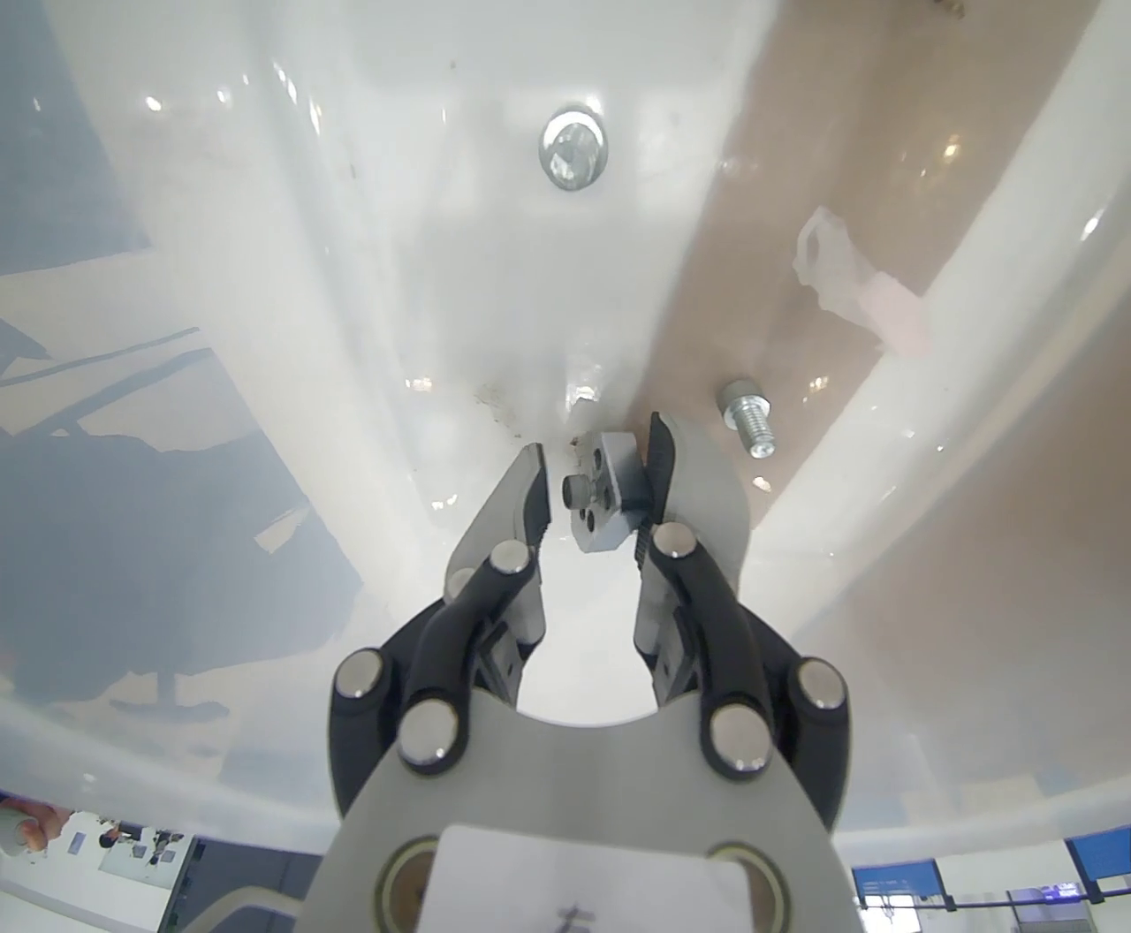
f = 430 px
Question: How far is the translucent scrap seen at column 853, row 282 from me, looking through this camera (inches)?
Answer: 4.0

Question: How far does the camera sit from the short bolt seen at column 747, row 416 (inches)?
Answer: 4.5

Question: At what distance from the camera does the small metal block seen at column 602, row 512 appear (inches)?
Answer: 4.6

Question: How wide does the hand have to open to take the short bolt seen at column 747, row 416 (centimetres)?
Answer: 1.2

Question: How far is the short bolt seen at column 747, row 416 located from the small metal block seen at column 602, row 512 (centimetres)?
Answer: 4.7

